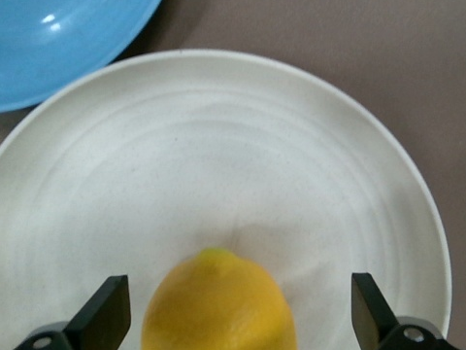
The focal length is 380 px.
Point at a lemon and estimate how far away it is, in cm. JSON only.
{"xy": [218, 317], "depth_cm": 14.3}
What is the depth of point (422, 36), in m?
0.185
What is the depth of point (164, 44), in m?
0.185
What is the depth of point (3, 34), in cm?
17.6
